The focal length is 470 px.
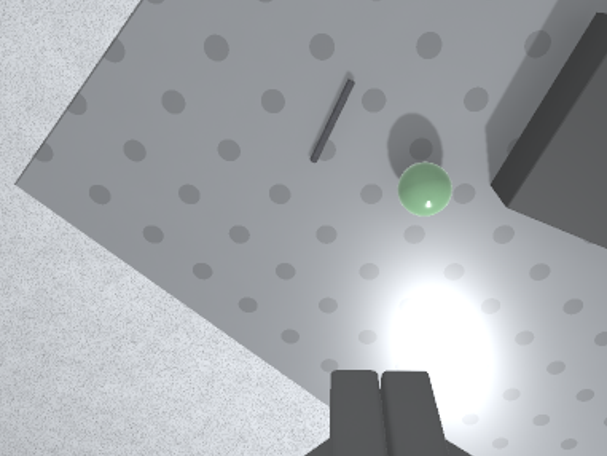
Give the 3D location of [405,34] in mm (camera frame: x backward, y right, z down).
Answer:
(-311, 69, -130)

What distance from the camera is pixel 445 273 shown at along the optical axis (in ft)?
1.295

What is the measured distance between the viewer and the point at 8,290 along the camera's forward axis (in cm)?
126.9

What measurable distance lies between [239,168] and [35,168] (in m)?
0.161

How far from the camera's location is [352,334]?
43.3cm

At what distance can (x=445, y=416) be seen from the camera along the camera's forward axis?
1.557 feet

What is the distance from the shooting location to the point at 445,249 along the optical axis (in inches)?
15.12

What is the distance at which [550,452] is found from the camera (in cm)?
48.7

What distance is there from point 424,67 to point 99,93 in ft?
0.766

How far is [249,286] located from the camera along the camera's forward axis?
417mm

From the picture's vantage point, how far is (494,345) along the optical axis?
42.6 cm

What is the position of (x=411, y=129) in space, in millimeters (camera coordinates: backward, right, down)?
(-341, 80, -72)

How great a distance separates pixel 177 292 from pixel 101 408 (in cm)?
124.6
